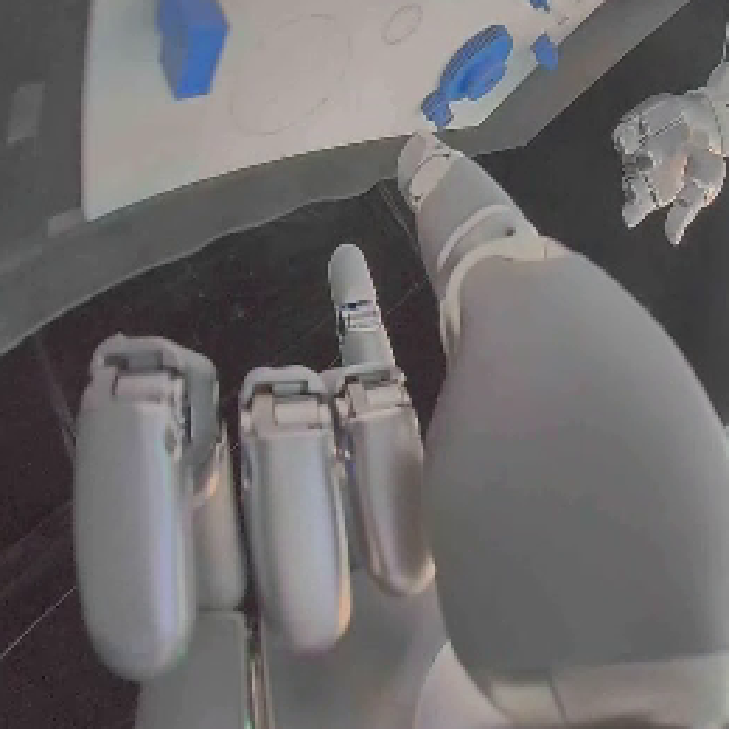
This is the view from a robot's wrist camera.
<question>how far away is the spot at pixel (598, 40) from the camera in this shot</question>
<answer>around 35.2 cm</answer>
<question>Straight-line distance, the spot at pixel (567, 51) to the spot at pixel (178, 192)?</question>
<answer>around 42.9 cm</answer>
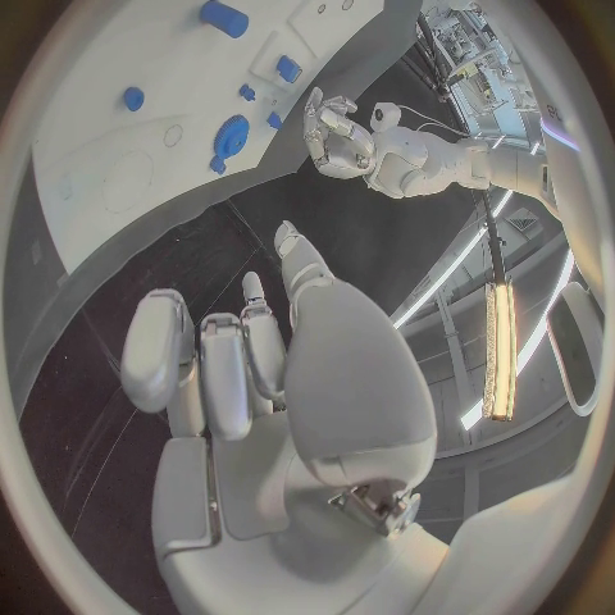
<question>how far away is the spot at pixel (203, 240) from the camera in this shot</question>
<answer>around 67.9 cm</answer>
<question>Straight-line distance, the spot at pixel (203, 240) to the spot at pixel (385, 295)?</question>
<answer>around 117.1 cm</answer>
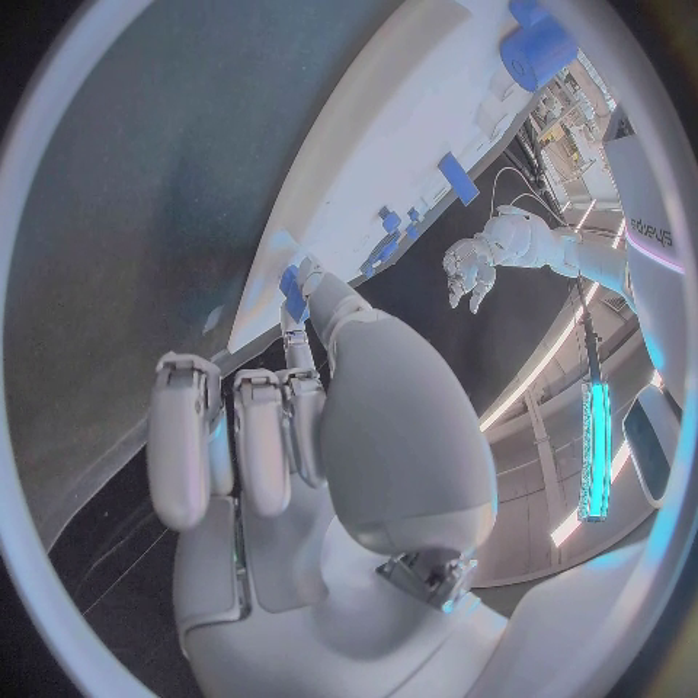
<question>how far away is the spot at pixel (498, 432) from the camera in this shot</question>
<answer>around 199.4 cm</answer>
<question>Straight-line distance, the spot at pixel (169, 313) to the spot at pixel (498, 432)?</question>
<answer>around 300.5 cm</answer>
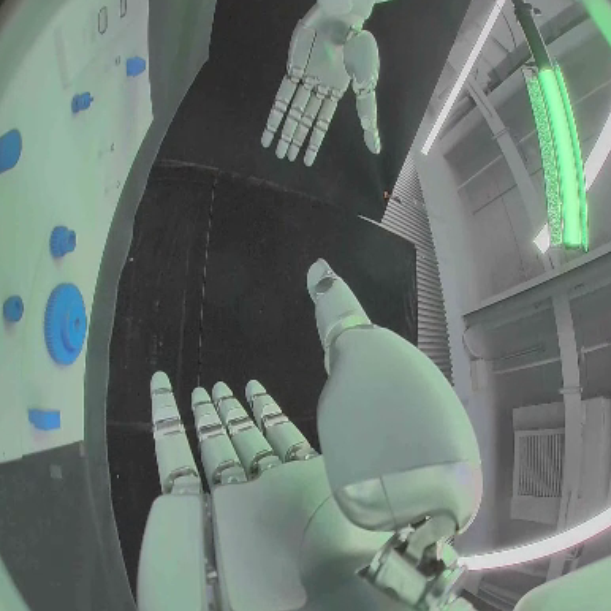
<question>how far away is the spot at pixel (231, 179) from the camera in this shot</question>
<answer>around 80.6 cm</answer>
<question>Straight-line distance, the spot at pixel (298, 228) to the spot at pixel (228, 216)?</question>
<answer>around 29.4 cm</answer>
